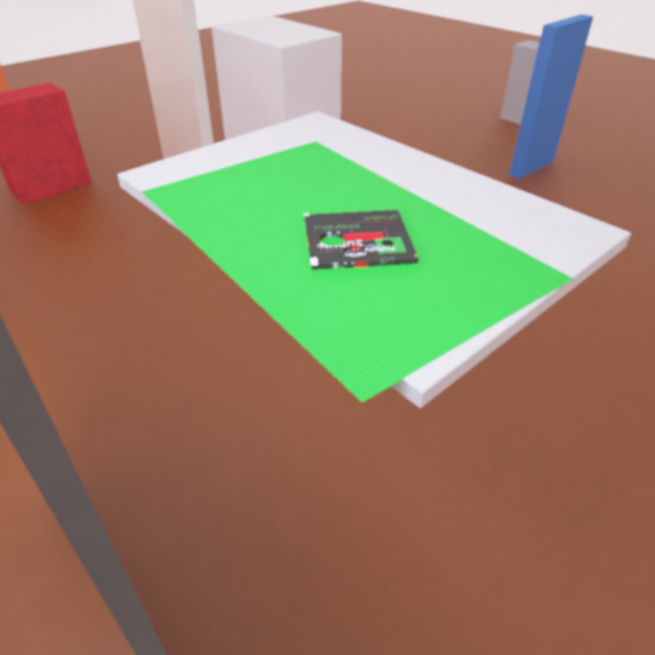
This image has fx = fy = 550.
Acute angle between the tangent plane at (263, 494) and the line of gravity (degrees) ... 90
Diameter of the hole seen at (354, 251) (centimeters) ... 4
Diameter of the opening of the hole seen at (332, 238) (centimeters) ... 4
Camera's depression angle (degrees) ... 41
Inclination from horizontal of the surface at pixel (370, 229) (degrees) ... 0
